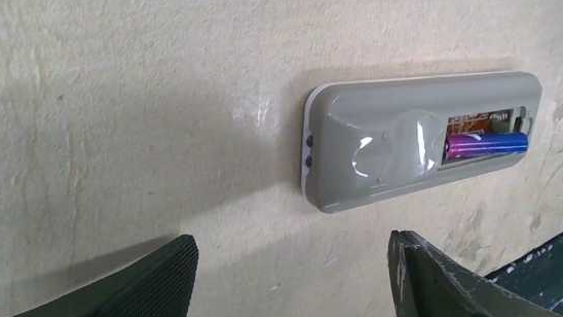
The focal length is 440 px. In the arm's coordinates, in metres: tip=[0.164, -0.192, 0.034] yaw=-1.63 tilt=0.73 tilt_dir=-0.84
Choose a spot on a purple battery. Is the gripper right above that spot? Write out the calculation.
Purple battery: at (489, 143)
Going straight down, the gripper lands at: (261, 207)
Gap right in the image ≈ 0.100 m
Gap up in the image ≈ 0.016 m
Image right, in the arm's axes = (cos(yaw), sin(yaw)) = (cos(-1.63), sin(-1.63)) = (-0.059, -0.998)
Image up, in the arm's axes = (-sin(yaw), cos(yaw)) = (0.998, -0.059)
Move = gap right × image right + gap up × image up = 0.100 × (-0.059, -0.998) + 0.016 × (0.998, -0.059) = (0.010, -0.101) m
New position = tip + move = (0.164, -0.192) + (0.010, -0.101) = (0.174, -0.293) m
Distance to move = √(0.010² + (-0.101)²) = 0.101 m
Lined up (within 0.02 m)? 0.101 ≥ 0.02, so no
